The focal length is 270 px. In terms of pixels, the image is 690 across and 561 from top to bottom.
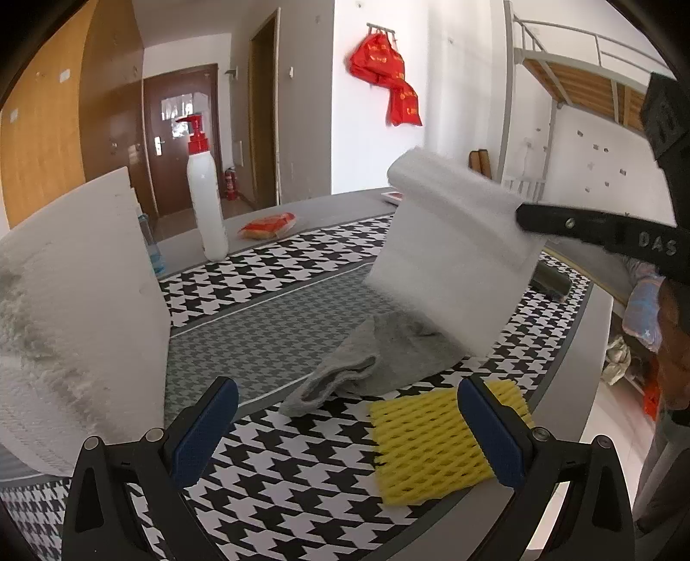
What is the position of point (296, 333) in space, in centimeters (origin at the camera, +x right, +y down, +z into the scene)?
(-4.4, 2.8, 22.4)

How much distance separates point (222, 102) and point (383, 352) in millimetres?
3866

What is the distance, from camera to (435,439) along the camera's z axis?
0.448 ft

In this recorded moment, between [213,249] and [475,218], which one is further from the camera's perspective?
[213,249]

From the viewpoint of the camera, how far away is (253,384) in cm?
18.0

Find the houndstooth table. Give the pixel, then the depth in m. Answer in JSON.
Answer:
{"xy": [302, 483], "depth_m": 0.125}

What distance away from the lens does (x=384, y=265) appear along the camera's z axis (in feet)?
0.666

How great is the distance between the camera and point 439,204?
0.550ft

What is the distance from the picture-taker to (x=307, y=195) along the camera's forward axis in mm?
1613

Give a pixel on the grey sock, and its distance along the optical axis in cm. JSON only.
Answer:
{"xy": [366, 367], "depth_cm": 16.2}

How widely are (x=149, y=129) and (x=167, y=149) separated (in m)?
0.413

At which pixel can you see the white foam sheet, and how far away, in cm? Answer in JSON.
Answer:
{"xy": [448, 259], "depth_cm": 17.5}

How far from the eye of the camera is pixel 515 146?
1.608 m

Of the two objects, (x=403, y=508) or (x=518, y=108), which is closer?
(x=403, y=508)

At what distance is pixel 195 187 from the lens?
0.854 ft

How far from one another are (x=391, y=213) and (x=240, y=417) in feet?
1.405

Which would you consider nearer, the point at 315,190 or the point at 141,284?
the point at 141,284

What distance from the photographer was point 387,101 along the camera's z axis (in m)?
1.203

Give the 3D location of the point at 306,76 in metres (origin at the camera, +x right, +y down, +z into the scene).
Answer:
(-0.237, -1.317, 1.133)

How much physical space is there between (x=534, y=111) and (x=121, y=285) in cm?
250.3
